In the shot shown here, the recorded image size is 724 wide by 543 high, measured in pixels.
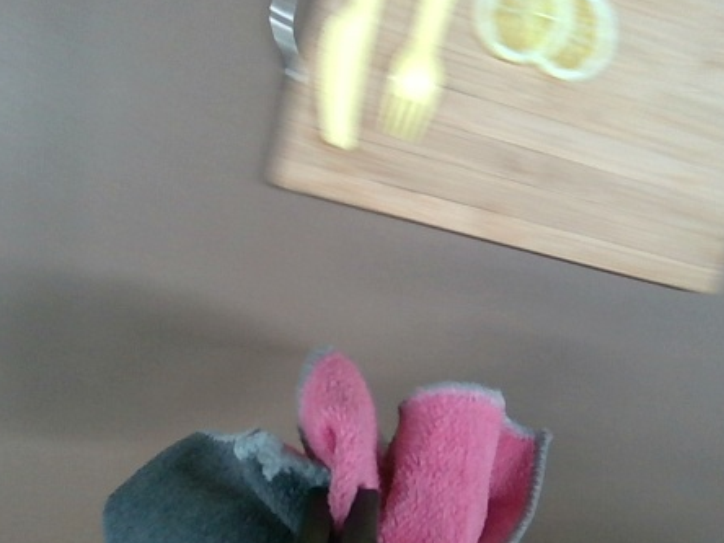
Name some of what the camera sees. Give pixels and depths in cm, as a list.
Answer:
- cloth [426, 465]: 16.2 cm

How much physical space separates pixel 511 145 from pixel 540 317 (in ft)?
0.409

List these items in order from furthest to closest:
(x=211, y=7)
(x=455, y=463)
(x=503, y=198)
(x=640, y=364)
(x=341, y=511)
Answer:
1. (x=640, y=364)
2. (x=503, y=198)
3. (x=211, y=7)
4. (x=455, y=463)
5. (x=341, y=511)

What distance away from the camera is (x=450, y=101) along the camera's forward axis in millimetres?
405

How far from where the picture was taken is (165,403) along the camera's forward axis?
0.418m

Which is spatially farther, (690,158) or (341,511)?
(690,158)

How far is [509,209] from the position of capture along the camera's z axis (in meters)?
0.426

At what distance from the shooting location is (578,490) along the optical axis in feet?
1.570

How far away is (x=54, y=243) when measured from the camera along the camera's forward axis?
39.4 centimetres

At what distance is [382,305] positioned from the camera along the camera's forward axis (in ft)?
1.422

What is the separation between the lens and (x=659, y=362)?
47.4 centimetres

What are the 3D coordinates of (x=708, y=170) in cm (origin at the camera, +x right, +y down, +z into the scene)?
(25.0, -7.3, 45.0)

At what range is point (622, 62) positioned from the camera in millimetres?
424

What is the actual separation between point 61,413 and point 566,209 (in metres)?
0.362

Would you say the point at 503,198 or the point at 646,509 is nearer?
the point at 503,198

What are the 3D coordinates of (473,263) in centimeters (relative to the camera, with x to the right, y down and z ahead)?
(7.8, -0.5, 44.0)

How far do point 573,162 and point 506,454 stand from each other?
0.972 ft

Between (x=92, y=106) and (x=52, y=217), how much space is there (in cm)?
7.1
